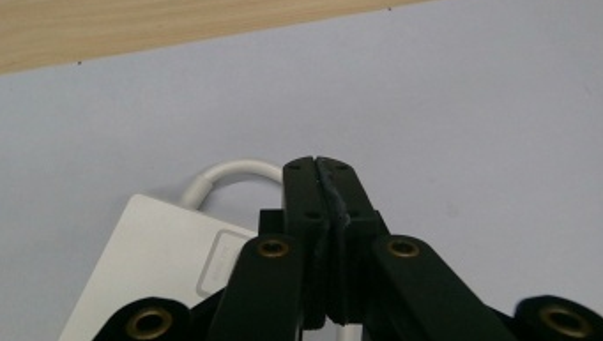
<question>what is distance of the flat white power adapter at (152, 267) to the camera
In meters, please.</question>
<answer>Roughly 0.152 m.</answer>
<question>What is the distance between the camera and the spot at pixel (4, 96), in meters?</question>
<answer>Roughly 0.204 m.</answer>
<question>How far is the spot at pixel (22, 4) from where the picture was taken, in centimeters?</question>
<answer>Roughly 25.7 cm.</answer>
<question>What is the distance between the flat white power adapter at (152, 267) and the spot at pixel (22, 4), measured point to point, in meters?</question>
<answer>Roughly 0.227 m.</answer>
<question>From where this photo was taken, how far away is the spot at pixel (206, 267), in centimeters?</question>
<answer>Roughly 15.4 cm.</answer>
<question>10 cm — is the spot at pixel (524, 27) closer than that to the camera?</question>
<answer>No.</answer>
